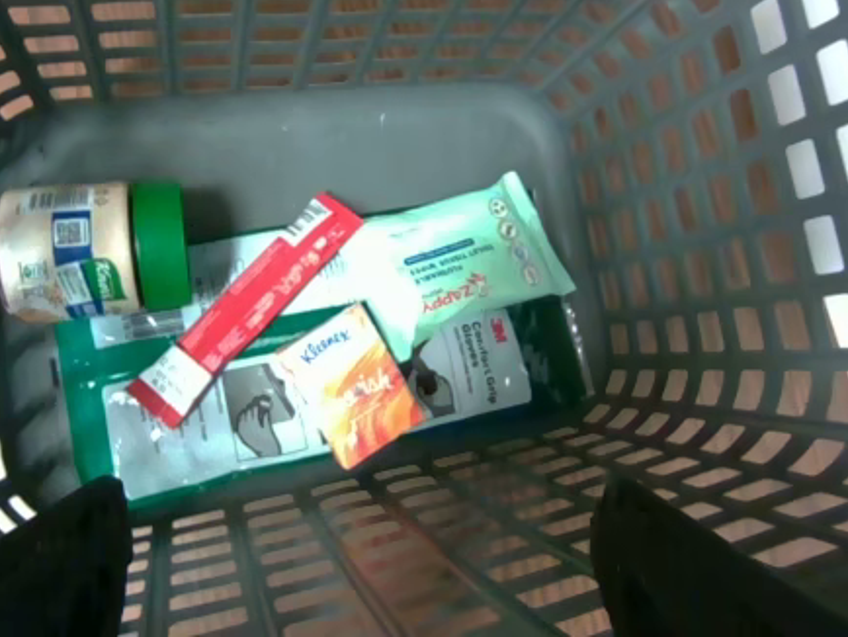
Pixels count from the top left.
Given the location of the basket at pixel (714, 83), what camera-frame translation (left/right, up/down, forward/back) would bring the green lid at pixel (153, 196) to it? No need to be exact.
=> 278 mm right; 60 mm up; 16 mm forward.
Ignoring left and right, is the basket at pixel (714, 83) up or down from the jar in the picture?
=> Up.
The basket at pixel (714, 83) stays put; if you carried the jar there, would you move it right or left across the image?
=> Right.
